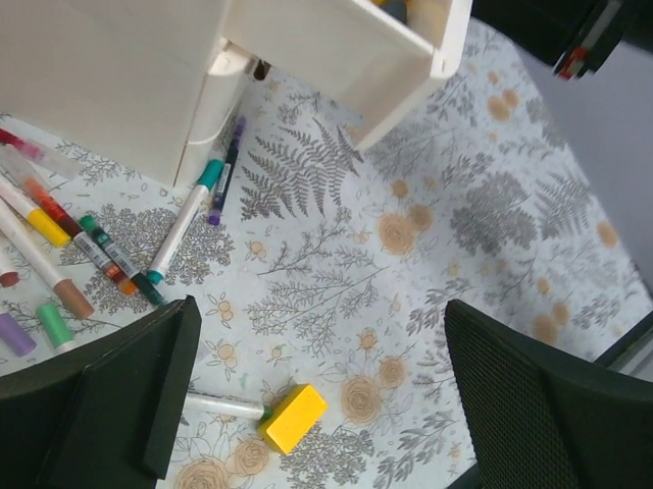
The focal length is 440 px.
The image puts the spot at pixel column 29, row 311 at a depth of 30.3 cm.
The vector from the spot at pixel column 567, row 433 to the spot at pixel column 156, row 108 has a length of 28.9 cm.
The spot at pixel column 378, row 134 has a depth from the camera of 26.0 cm.
When the spot at pixel column 548, row 128 and the spot at pixel column 350, row 341 are compared by camera distance, the farther is the spot at pixel column 548, row 128.
In this image, the depth of the spot at pixel column 567, row 433 is roughly 7.2 cm.
The spot at pixel column 156, row 108 sits 28.6 cm from the camera.
The spot at pixel column 346, row 458 lies at a distance from the spot at pixel column 350, row 341 of about 9.9 cm.
